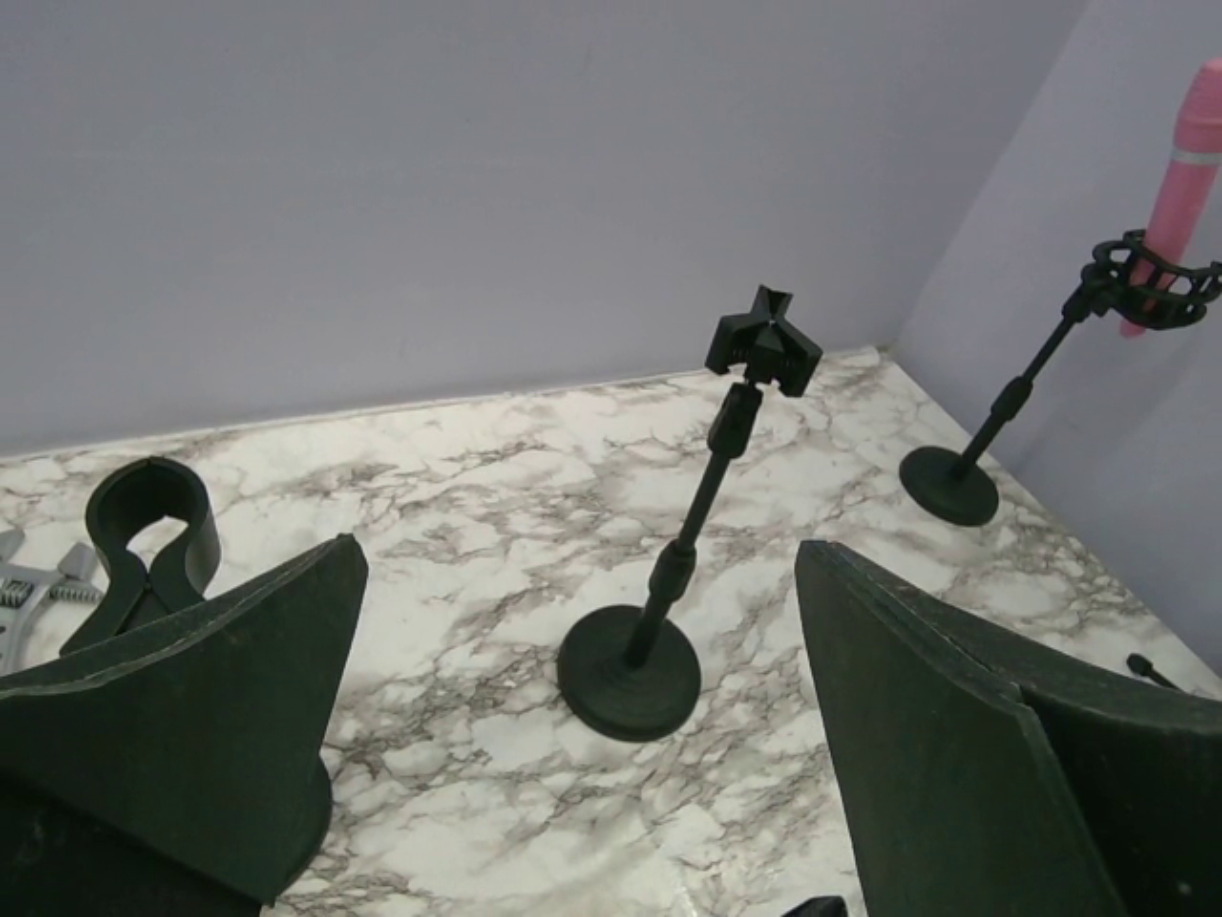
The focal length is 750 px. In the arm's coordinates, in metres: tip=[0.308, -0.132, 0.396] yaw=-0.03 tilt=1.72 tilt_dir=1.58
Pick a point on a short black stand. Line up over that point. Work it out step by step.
Short black stand: pixel (625, 663)
Going straight down, the gripper lands: below the picture
Offset right in the picture: about 0.091 m
Offset up in the picture: about 0.219 m
Picture right, in the arm's axes = (cos(yaw), sin(yaw)) = (cos(-0.03), sin(-0.03)) = (1.000, -0.030)
Picture up, in the arm's axes = (-sin(yaw), cos(yaw)) = (0.030, 1.000)
Move = offset right * picture right + offset up * picture up = 0.091 * (1.000, -0.030) + 0.219 * (0.030, 1.000) = (0.098, 0.216) m
Target = tip + move = (0.308, -0.132) + (0.098, 0.216) = (0.406, 0.084) m
Length of the move = sqrt(0.098^2 + 0.216^2) = 0.237 m
Lined up already (within 0.02 m)? 0.237 >= 0.02, so no
